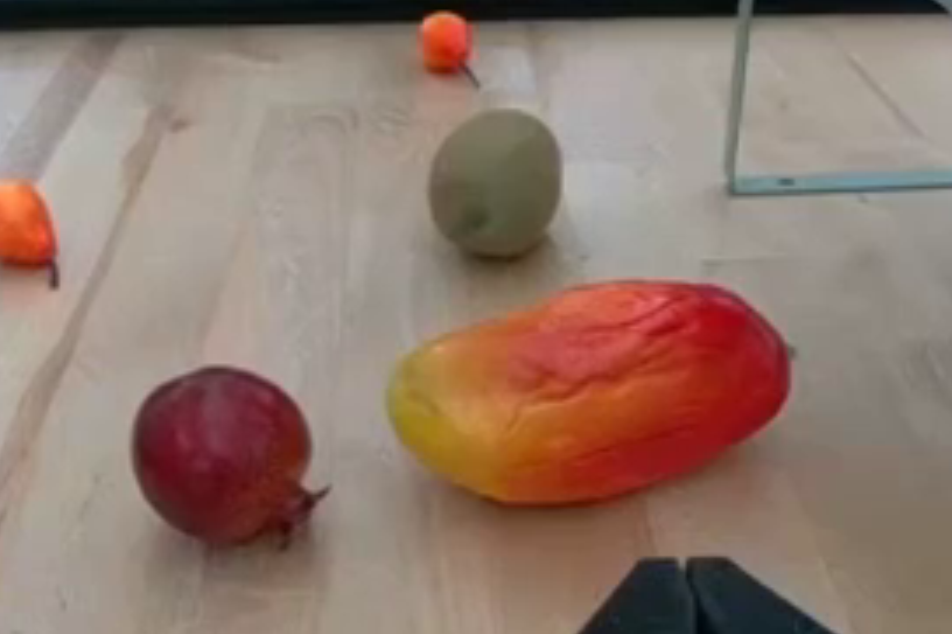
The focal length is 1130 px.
Can you tell whether the fruit at pixel <582, 397> is broader than 10 centimetres?
No
At what distance from the camera does the fruit at pixel <582, 397> appear? No need to be exact.
Estimated at 32 centimetres.
How much length does the fruit at pixel <582, 397> have? No need to be exact.
Roughly 11 centimetres at its longest.
